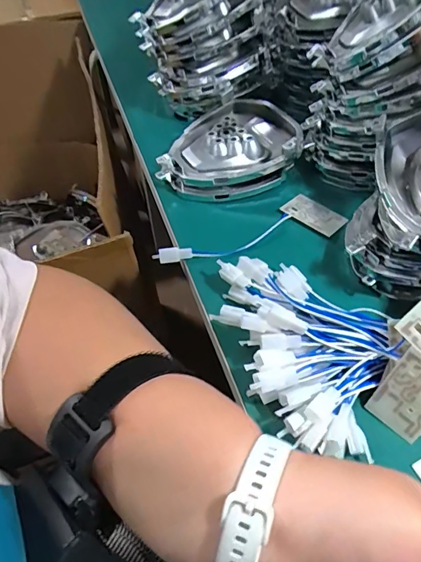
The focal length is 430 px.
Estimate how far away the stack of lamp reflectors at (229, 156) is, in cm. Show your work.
Opposite edges: (170, 186), (296, 121)
Real span ≈ 15.5 cm
Span in the image = √((296 - 170)² + (186 - 121)²) = 142 px
Distance from the camera = focal length · real span / span in the image = 430 · 15.5 / 142 = 46.9 cm
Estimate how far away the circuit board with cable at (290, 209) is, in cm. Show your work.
Opposite edges: (151, 257), (346, 218)
Real span ≈ 19.0 cm
Span in the image = √((346 - 151)² + (257 - 218)²) = 199 px
Distance from the camera = focal length · real span / span in the image = 430 · 19.0 / 199 = 41.1 cm
